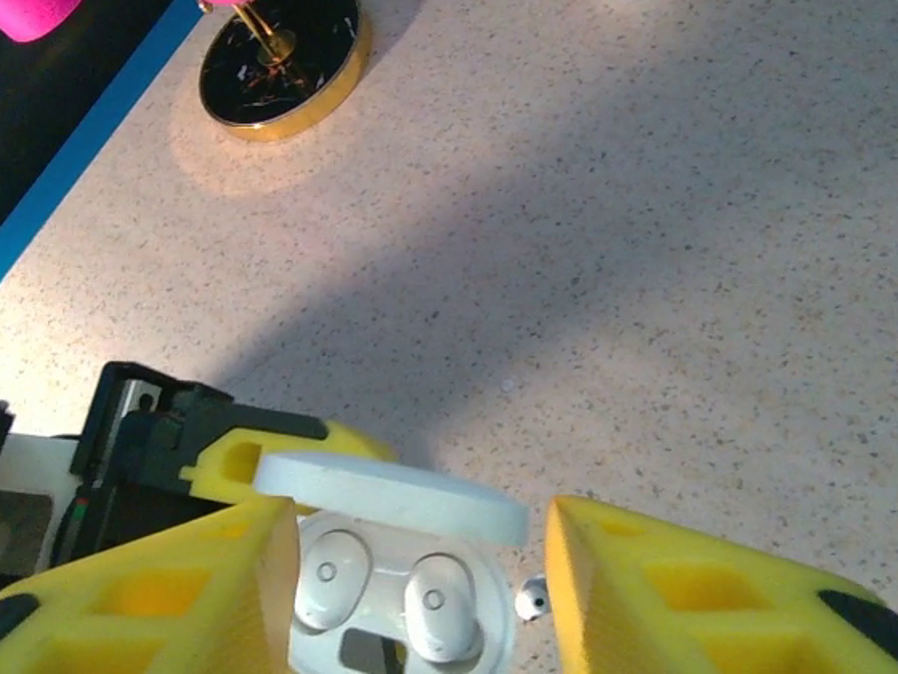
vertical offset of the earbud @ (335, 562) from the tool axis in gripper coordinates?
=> 4.7 centimetres down
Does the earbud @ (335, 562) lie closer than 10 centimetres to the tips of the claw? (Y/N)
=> Y
